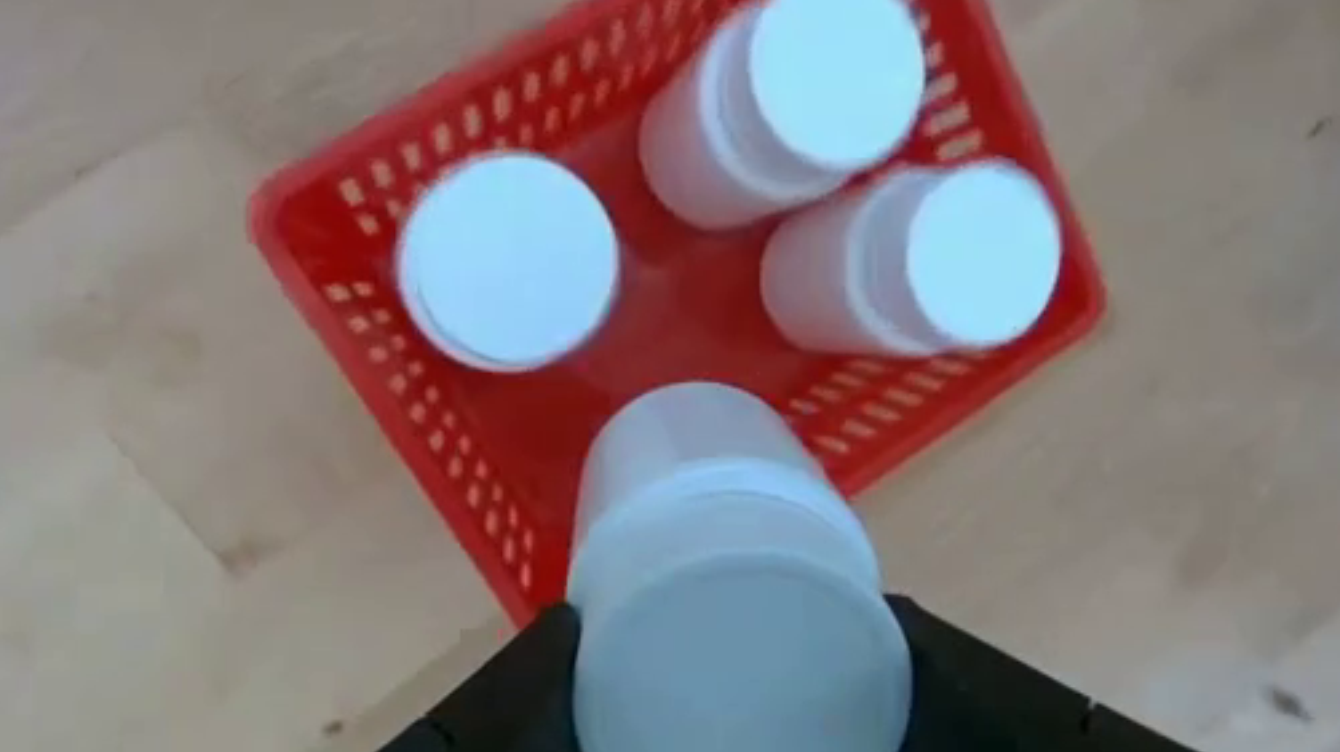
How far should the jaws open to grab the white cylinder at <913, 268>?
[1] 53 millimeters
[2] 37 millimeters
2

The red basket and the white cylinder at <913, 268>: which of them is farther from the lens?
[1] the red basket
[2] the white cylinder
1

